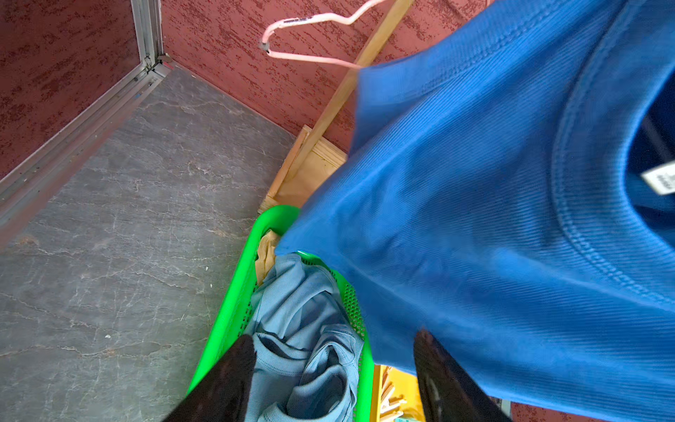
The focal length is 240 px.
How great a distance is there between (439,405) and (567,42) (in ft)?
0.476

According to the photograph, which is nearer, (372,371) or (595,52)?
(595,52)

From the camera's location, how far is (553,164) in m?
0.102

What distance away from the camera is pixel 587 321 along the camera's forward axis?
12.0 cm

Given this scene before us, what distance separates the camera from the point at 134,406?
12.56 inches

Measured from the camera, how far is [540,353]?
13.7 cm

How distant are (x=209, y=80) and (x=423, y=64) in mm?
617

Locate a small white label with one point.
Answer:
[660,178]

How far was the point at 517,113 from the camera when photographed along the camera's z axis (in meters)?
0.116

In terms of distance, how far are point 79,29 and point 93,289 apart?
383 mm

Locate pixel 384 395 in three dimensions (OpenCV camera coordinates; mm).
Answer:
(102, 358, 488)

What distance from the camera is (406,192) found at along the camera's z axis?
0.174 metres

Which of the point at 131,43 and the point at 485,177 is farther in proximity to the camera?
the point at 131,43

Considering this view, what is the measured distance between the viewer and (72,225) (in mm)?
354

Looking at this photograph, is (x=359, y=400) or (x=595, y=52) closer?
(x=595, y=52)

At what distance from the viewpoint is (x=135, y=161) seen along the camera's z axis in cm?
42.7

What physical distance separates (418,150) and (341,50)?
39.5 centimetres

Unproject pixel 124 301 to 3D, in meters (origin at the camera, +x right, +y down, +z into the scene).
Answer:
(-0.312, 0.129, 0.352)
